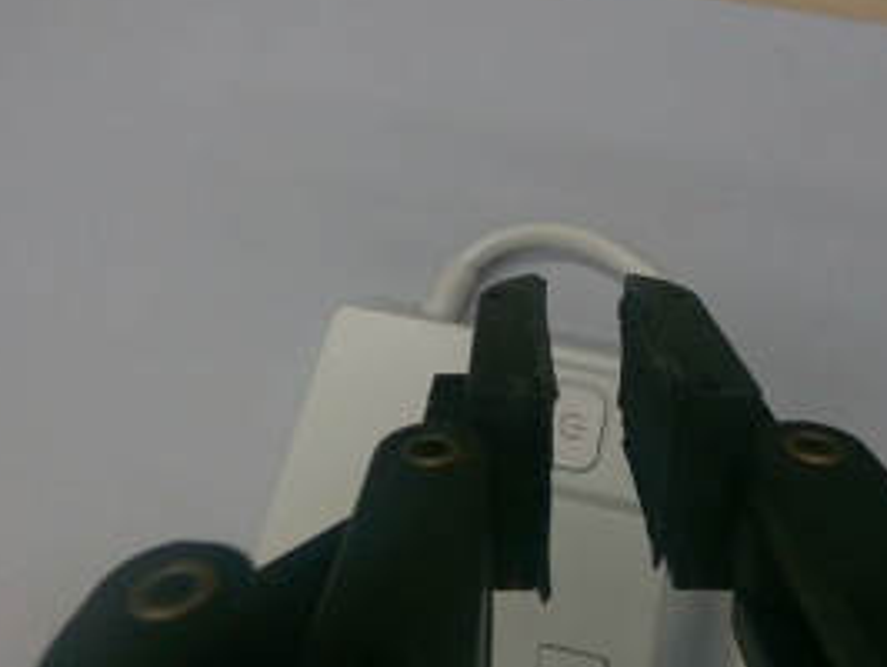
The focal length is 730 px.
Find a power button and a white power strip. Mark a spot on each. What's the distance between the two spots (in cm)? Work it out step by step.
Power button: at (581, 408), depth ≈ 15.9 cm
White power strip: at (581, 641), depth ≈ 14.3 cm
Gap in the image plane ≈ 4.4 cm
Depth gap = 15.9 − 14.3 = 1.6 cm
Distance = √(gap in the image plane² + depth gap²) = √(4.4² + 1.6²) = 4.7 cm
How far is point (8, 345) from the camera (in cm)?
19.7
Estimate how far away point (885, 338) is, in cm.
19.0
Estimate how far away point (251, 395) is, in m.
0.190
